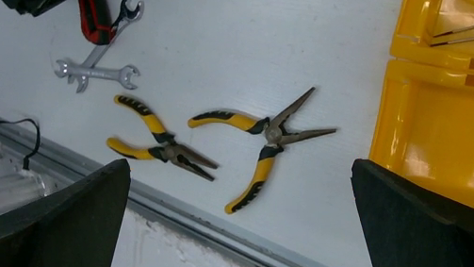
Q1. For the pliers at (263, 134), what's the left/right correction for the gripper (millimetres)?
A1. It comes to 23 millimetres right.

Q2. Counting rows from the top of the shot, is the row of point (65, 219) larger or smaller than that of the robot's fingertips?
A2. The row number is larger for point (65, 219).

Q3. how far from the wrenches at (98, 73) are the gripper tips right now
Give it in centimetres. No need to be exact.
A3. 39 centimetres, roughly.

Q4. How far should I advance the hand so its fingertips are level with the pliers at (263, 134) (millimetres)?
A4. Approximately 150 millimetres.

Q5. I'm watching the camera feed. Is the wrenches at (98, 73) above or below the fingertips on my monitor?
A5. The wrenches at (98, 73) appears above the fingertips in the photo.

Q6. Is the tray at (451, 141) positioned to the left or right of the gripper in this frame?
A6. Right, that's it.

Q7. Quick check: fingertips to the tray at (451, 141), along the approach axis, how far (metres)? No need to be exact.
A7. The tray at (451, 141): 0.09 metres.

